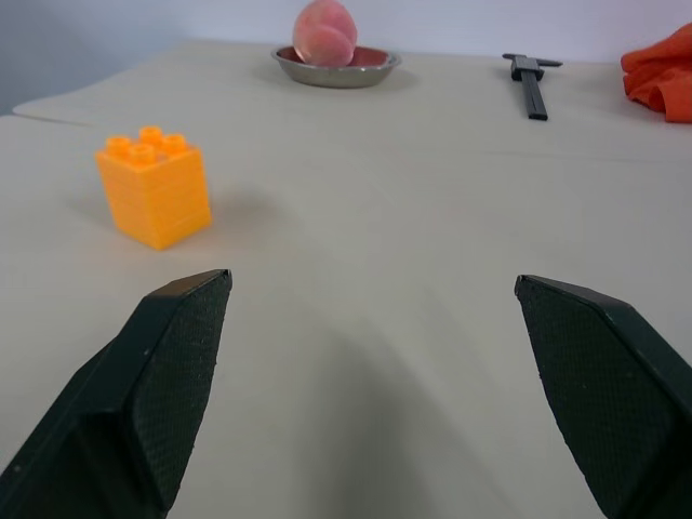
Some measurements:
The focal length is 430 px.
Q1. From where this photo was taken, how far away is the spot at pixel (x=418, y=457)? Reply in plain English.
A1. Somewhere near 126 mm.

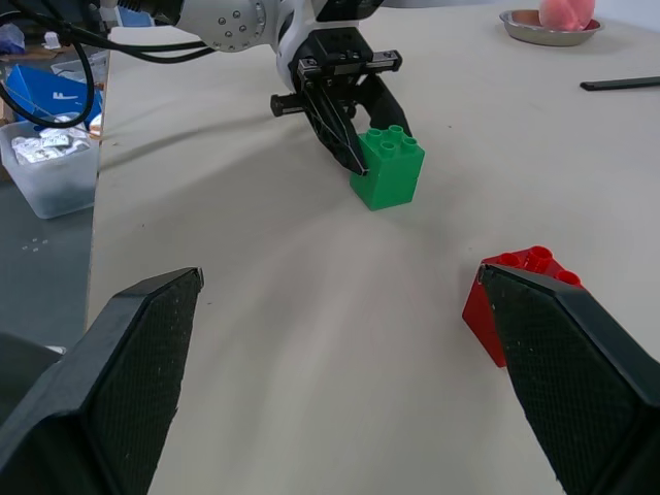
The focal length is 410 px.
Q2. From where this photo was taken, how far away is the spot at pixel (x=200, y=153)? Reply in plain English.
A2. Somewhere near 321 mm.

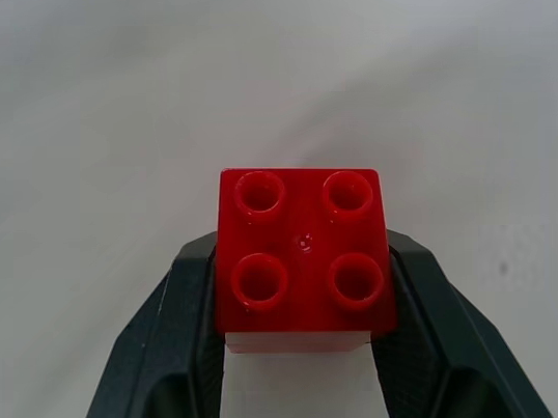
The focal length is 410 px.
Q3. From where this photo was taken, how far away is the spot at pixel (x=232, y=283)? Reply in plain English.
A3. Somewhere near 70 mm.

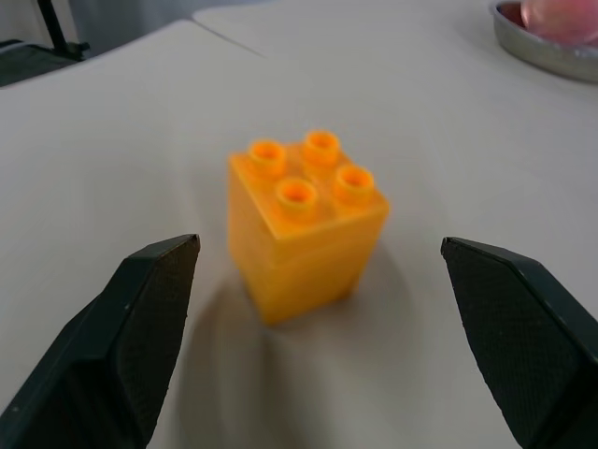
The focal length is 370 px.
Q4. From where this photo was taken, how far away is the spot at pixel (x=228, y=274)? Reply in plain English.
A4. Somewhere near 123 mm.

